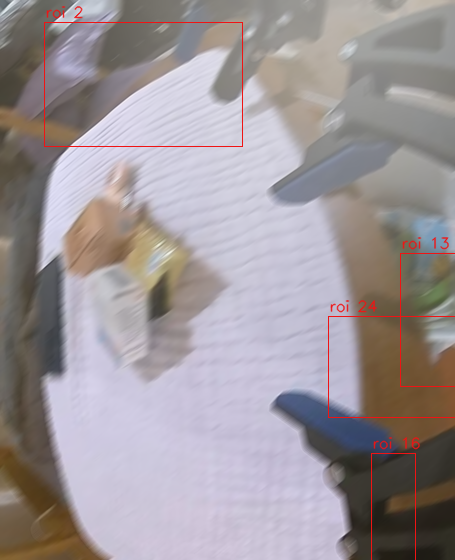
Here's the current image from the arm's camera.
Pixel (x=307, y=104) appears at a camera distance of 7.7 inches.
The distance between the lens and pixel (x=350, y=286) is 6.1 inches.
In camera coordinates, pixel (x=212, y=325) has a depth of 7.7 inches.
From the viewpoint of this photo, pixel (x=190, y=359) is 7.8 inches away.
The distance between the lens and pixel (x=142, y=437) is 8.2 inches.
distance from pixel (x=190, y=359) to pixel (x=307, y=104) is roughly 9.0 inches
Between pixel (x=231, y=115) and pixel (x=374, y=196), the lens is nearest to pixel (x=231, y=115).
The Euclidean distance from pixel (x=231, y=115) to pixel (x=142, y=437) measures 11.8 inches.
